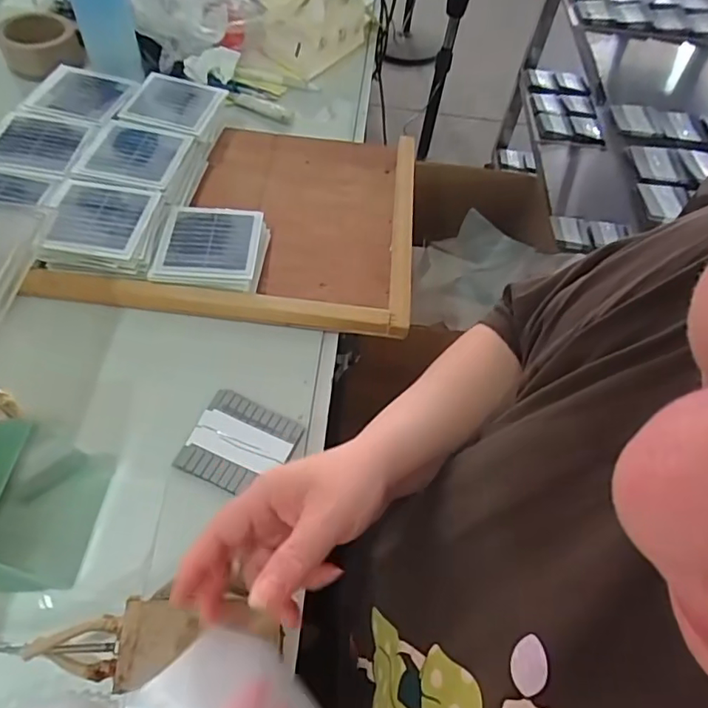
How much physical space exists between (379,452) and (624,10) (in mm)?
1475

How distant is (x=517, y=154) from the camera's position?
189.1 cm

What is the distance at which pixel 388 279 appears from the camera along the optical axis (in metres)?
0.57

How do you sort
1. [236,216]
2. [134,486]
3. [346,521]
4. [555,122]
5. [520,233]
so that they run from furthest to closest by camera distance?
1. [555,122]
2. [520,233]
3. [236,216]
4. [134,486]
5. [346,521]

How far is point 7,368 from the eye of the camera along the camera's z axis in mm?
433

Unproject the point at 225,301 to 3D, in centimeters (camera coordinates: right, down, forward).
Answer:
(-12.3, -5.0, 52.0)

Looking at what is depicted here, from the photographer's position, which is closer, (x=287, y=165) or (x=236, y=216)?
(x=236, y=216)

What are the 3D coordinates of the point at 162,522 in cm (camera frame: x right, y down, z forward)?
(-14.7, 12.9, 41.7)

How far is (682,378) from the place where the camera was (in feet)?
0.78

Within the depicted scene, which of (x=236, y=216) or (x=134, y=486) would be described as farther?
(x=236, y=216)

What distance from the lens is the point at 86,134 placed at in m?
0.59

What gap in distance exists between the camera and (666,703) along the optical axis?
0.21 metres

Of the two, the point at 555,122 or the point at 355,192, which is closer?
the point at 355,192

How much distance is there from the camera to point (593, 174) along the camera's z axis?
4.818ft

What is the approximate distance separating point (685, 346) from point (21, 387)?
1.493 feet

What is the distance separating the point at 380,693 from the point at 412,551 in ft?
0.31

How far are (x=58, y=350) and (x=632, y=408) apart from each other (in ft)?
1.45

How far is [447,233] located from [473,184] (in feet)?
0.37

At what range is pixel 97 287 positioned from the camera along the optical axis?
526 mm

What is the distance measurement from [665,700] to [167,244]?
509 mm

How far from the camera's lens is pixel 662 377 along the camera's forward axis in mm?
246

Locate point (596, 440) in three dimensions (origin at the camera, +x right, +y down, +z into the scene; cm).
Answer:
(11.7, 4.2, 26.2)

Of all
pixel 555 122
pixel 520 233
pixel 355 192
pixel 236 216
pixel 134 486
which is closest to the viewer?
pixel 134 486
